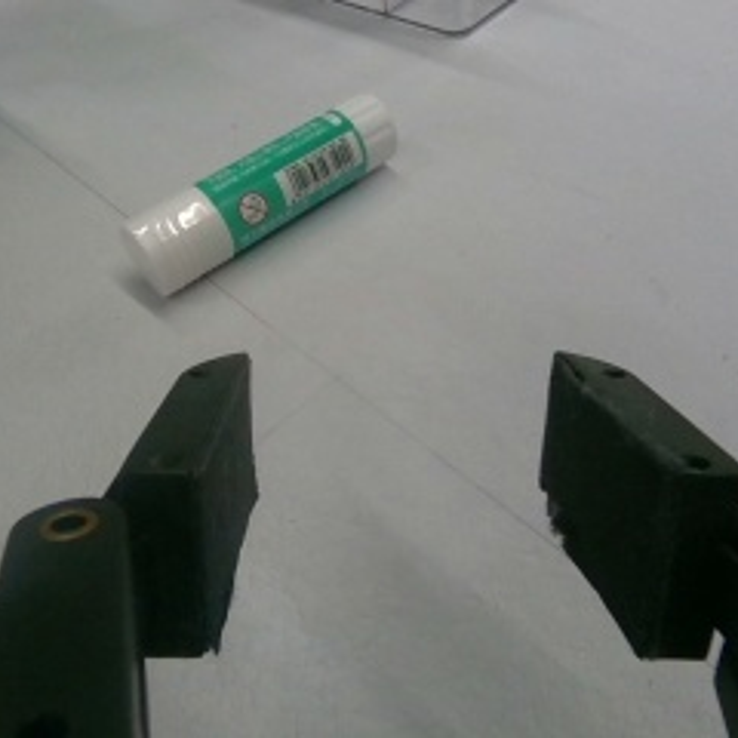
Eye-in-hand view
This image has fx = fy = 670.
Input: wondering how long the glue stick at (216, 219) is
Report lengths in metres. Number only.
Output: 0.097
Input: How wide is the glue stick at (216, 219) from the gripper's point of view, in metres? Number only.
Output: 0.023
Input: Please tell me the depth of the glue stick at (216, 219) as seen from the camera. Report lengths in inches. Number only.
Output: 7.9
